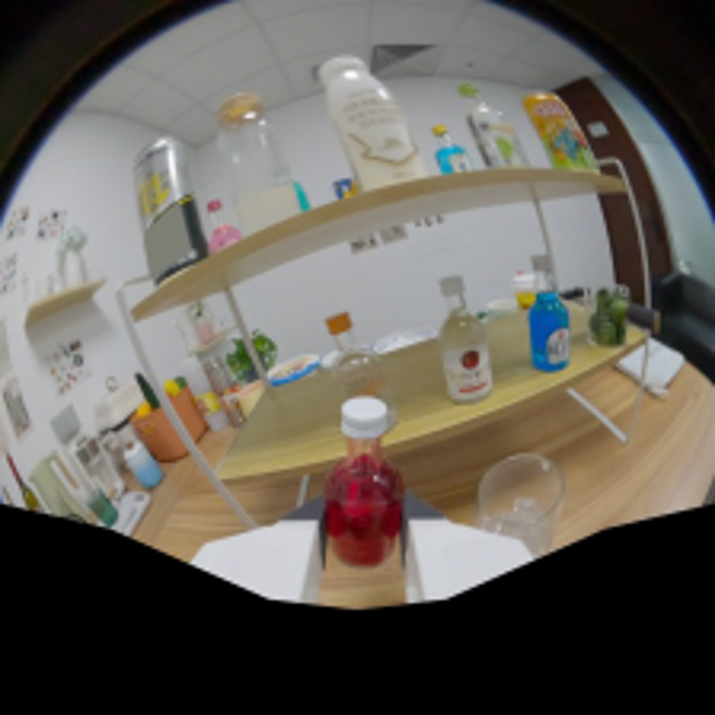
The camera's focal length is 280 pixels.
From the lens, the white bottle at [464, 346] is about 19.2 centimeters away.
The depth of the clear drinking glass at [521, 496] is 18.2 centimeters.
